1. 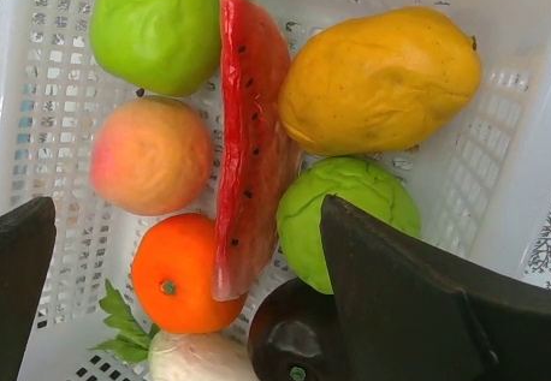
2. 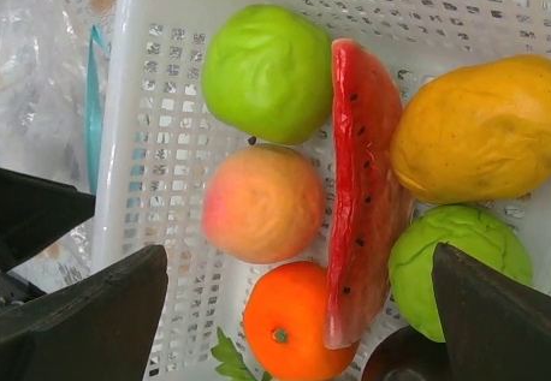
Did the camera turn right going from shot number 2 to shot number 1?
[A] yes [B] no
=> [A]
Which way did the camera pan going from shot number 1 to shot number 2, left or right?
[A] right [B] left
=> [B]
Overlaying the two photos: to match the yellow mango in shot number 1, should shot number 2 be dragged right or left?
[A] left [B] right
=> [A]
